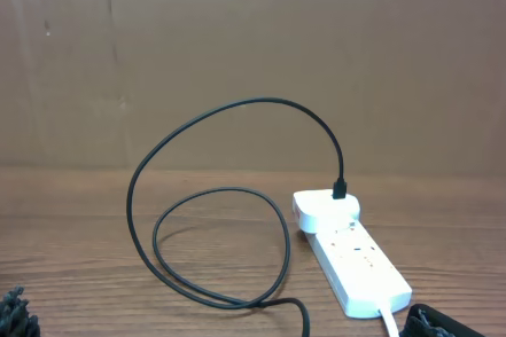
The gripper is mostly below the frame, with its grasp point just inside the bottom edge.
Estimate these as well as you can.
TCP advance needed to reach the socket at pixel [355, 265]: 22.4 cm
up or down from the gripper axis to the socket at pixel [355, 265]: down
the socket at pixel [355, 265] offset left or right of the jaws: right by 12.5 cm
